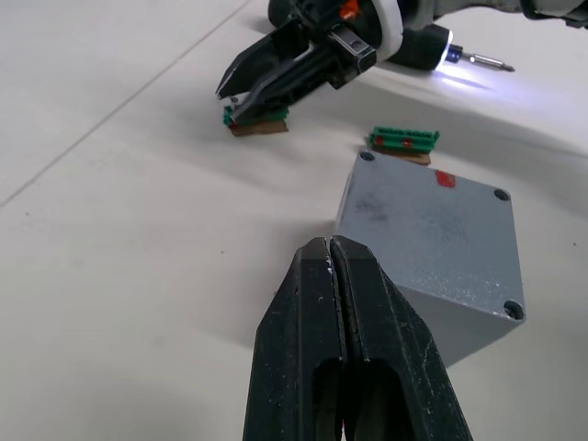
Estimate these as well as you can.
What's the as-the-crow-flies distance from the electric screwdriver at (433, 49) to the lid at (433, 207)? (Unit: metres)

0.217

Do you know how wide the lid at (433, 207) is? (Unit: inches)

2.7

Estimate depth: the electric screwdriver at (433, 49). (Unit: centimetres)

30.3

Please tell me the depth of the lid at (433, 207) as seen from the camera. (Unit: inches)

5.8

